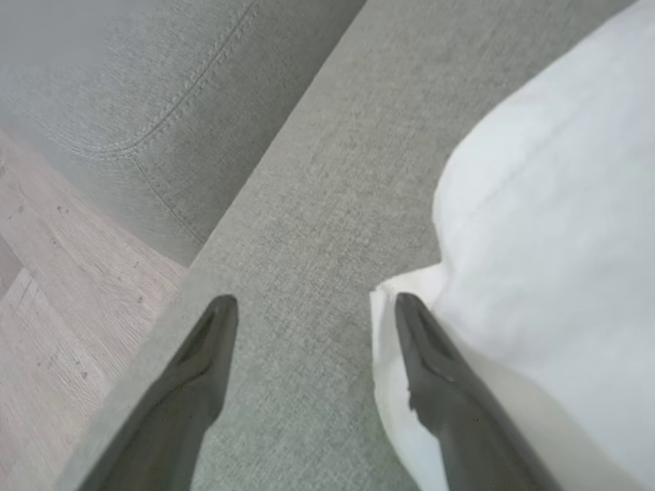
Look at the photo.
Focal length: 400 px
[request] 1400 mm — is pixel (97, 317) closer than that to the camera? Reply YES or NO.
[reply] YES.
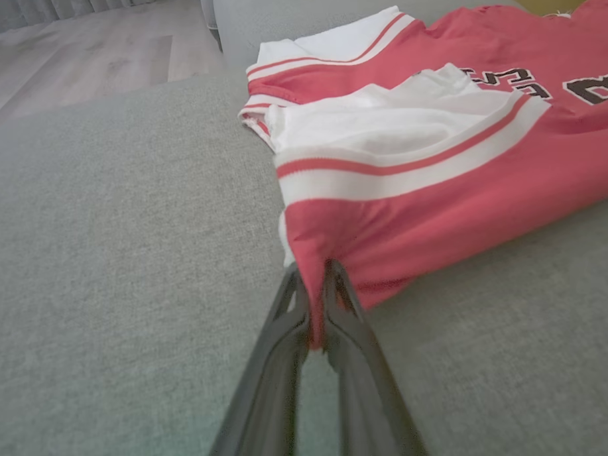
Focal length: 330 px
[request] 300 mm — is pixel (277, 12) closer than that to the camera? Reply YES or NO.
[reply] NO.
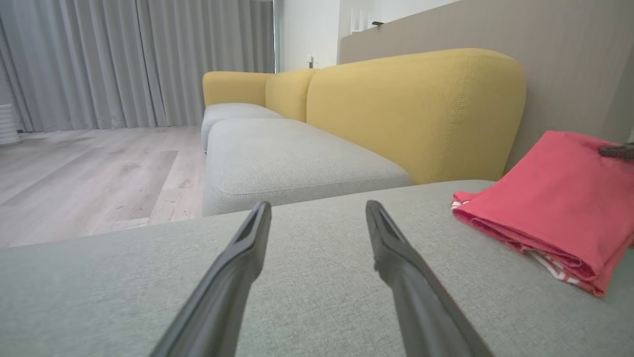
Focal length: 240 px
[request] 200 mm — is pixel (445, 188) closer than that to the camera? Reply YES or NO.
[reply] NO.
